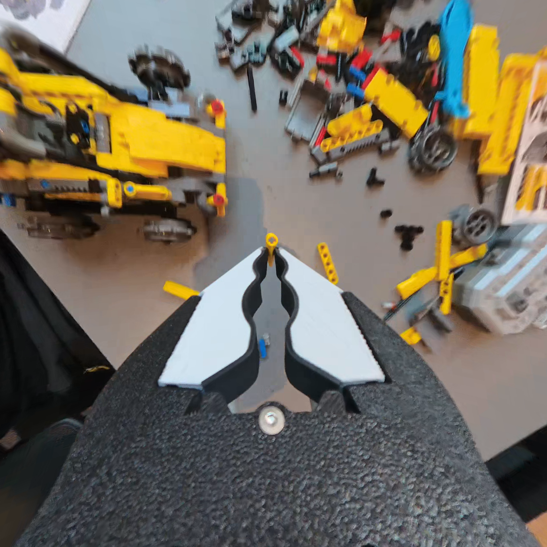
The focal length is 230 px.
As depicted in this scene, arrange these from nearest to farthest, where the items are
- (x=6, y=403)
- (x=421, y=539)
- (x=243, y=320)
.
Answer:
(x=421, y=539) → (x=243, y=320) → (x=6, y=403)

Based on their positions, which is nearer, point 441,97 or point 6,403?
point 441,97

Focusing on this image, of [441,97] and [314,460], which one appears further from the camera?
[441,97]

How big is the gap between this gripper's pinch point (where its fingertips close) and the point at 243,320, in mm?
77

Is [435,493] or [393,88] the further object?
[393,88]

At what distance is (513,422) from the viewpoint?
253 mm

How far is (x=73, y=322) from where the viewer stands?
29.5 centimetres

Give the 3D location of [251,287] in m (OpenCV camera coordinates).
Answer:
(-0.010, 0.006, 0.100)

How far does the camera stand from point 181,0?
0.179 m

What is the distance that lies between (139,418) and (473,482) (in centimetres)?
7.3

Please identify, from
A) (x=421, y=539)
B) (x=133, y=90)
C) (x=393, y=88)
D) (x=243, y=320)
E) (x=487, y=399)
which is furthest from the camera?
(x=487, y=399)

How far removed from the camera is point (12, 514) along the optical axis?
259mm

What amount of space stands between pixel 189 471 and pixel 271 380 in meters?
0.195

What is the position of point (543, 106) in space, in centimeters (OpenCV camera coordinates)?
(23.0, -14.2, 19.5)

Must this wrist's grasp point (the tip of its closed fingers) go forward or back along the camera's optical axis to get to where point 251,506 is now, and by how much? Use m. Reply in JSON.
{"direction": "back", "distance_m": 0.113}

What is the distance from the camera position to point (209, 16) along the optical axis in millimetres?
182

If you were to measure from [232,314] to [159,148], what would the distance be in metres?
0.126

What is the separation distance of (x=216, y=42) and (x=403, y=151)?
18.1cm

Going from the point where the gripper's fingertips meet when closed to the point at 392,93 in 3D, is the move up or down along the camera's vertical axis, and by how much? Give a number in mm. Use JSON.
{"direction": "up", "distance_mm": 137}

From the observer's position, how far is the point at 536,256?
0.192m

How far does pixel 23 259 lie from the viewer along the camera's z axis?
0.278 m

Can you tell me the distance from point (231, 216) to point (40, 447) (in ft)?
1.107

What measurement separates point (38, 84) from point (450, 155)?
295 mm

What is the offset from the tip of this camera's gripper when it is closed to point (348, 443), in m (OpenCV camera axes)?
(0.016, 0.050, -0.105)

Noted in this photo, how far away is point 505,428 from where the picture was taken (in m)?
0.253

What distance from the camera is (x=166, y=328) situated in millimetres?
80

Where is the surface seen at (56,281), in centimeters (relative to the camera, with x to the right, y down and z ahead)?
(-18.9, 0.7, 19.9)
